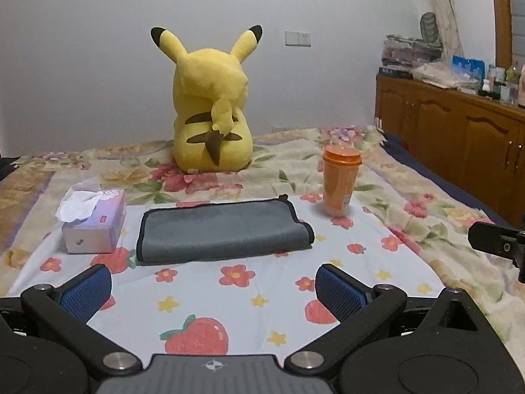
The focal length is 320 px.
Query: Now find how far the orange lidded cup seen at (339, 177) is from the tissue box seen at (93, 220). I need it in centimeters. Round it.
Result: ~47 cm
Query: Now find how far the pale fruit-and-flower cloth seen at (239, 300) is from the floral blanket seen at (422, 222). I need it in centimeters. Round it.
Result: ~49 cm
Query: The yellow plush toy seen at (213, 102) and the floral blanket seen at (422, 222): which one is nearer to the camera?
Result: Closer: the floral blanket
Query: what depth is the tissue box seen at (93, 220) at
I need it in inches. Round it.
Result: It's roughly 20 in from the lens.
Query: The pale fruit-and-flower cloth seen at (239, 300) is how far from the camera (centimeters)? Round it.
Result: About 42 cm.
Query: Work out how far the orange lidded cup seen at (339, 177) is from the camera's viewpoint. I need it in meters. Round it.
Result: Its depth is about 0.60 m.
